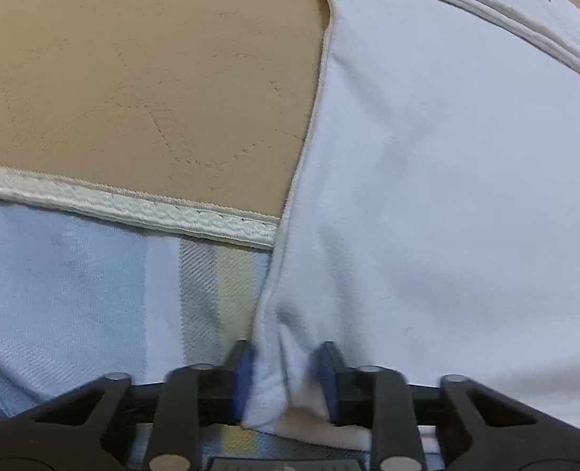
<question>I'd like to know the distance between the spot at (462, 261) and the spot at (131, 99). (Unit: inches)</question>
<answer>8.0 inches</answer>
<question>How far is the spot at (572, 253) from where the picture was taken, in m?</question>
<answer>0.227 metres</answer>
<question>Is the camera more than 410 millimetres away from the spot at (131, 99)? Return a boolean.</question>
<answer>False</answer>
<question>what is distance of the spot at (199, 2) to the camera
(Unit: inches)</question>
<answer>9.5 inches</answer>
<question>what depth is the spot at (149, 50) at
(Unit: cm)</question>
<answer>21.9 centimetres</answer>
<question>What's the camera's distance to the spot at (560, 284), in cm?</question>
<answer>21.0 centimetres</answer>
